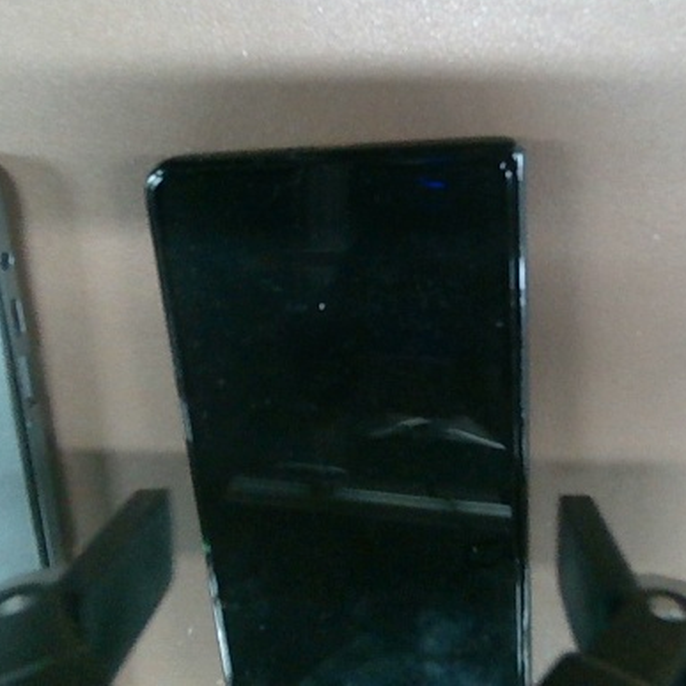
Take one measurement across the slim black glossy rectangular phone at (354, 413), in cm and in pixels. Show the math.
Real size ≈ 6.8 cm
Edges: (185, 415), (526, 411)
Size in pixels = sqrt((526 - 185)^2 + (415 - 411)^2) = 341 px
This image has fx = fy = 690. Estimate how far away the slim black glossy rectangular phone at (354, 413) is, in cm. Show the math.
Distance = focal length * real size / size in pixels = 690 * 6.8 / 341 = 13.8 cm
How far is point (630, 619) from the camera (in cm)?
10.4
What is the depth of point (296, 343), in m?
0.131
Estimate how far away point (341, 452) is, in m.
0.137
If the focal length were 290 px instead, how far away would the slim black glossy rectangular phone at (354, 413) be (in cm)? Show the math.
Distance = focal length * real size / size in pixels = 290 * 6.8 / 341 = 5.8 cm
